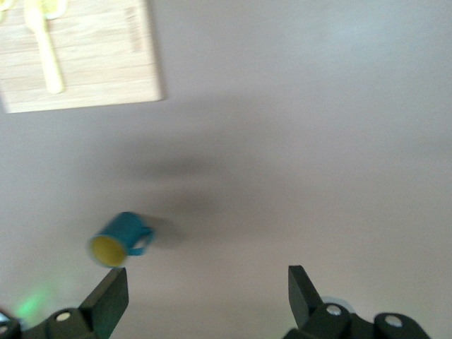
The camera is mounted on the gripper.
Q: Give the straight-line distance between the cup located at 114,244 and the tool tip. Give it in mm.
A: about 441 mm
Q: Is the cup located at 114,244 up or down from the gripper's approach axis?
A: down
